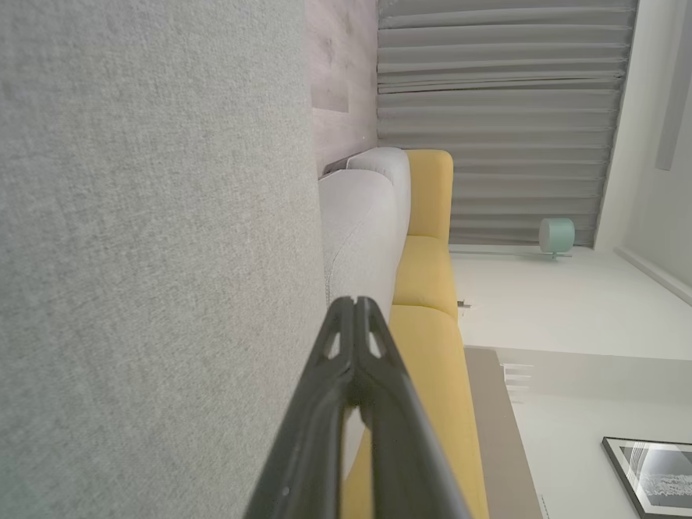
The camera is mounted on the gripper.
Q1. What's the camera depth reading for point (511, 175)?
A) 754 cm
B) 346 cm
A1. B

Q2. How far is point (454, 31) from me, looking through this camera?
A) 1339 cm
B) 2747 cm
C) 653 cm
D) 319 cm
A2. D

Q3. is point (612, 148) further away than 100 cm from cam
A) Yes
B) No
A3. A

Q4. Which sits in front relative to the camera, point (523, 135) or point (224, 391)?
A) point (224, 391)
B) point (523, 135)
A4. A

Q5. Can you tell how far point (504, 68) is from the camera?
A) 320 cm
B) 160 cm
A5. A

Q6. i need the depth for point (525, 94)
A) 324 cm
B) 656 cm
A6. A

